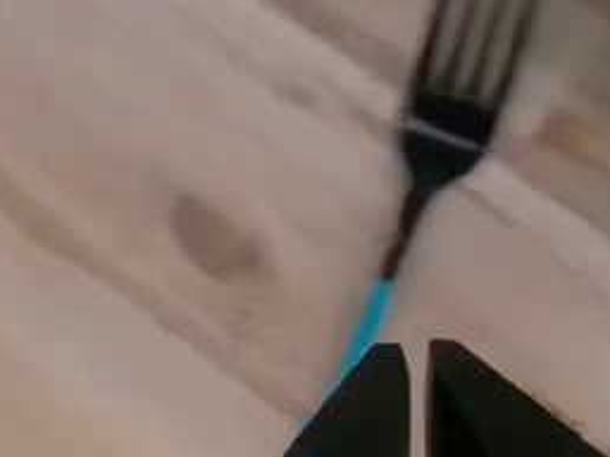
what is distance of the spot at pixel 270,301 to the camera -> 225 millimeters
what is distance of the spot at pixel 503,51 to the camera -> 200 millimeters
what is distance of the spot at pixel 232,284 to the camera -> 227 millimeters
what is distance of the spot at pixel 175,258 to the camera -> 232 millimeters
what is distance of the spot at pixel 46,232 to the camera -> 243 millimeters
what is distance of the spot at pixel 382,20 to the camera -> 208 millimeters
